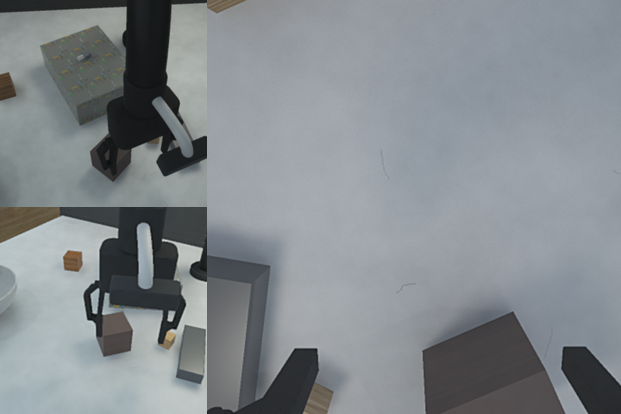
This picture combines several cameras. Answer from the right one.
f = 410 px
(1) Report the point-to-point distance between the block seen at (x=212, y=334) and the cube seen at (x=488, y=373). [m] Roughly is fine. Just the number.
Solution: 0.13
(2) How far away does the block seen at (x=212, y=334) sit from the point where this was shot? [m] Roughly is fine. Just the number.
Solution: 0.20
(3) Compute the depth of point (x=438, y=301) in camera coordinates. [m] Roughly is fine. Just the number.
Solution: 0.22
(4) how far between point (x=438, y=301) and point (x=330, y=228)
[m] Roughly is fine. Just the number.
Solution: 0.07
(5) I need to know if point (x=388, y=410) is closer than 0.1 m to the camera.
Solution: no
(6) For this image, determine the depth of the cube seen at (x=488, y=373). [m] Roughly is fine. Just the number.
Solution: 0.19
